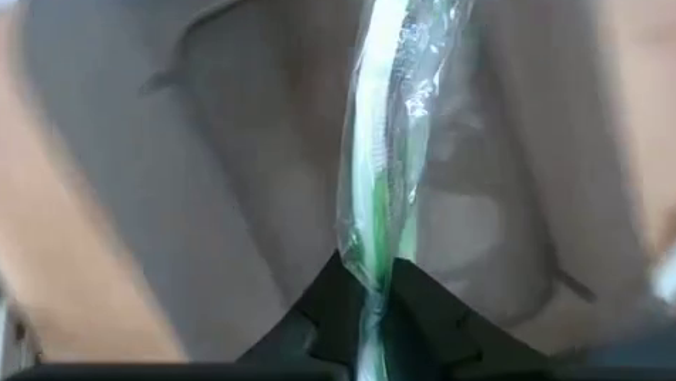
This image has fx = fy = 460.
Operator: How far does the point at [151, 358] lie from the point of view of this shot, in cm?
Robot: Around 21.1cm.
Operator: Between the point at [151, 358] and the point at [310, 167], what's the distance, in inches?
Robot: It's about 4.6in.
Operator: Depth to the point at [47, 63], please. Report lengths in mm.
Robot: Its depth is about 171mm.
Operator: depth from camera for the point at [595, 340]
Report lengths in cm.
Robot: It's 22.2cm away.
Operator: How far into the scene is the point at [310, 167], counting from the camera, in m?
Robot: It's 0.190m away.
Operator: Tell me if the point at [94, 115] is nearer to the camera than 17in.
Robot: yes
